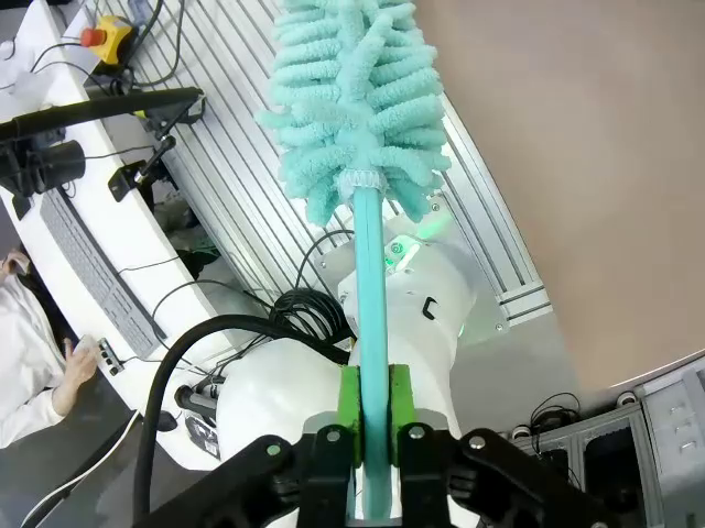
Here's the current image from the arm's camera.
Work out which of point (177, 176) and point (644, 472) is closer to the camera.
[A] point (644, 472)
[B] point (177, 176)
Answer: [B]
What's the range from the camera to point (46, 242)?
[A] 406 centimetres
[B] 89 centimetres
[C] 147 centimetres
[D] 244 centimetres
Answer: [B]
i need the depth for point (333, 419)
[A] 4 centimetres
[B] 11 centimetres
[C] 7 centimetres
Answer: [B]
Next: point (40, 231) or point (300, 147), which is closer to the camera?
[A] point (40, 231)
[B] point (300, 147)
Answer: [B]
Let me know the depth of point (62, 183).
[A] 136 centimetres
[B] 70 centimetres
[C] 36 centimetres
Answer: [B]
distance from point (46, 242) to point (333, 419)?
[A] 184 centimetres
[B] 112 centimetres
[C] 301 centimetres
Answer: [B]
